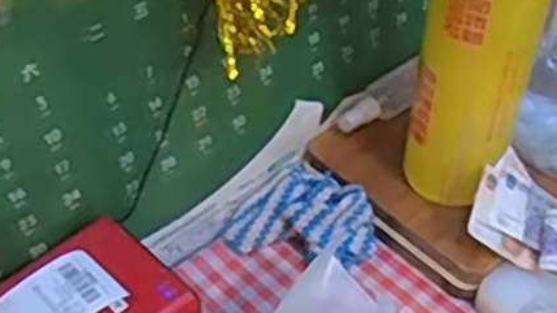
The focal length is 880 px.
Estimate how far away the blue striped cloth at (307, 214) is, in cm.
81.7
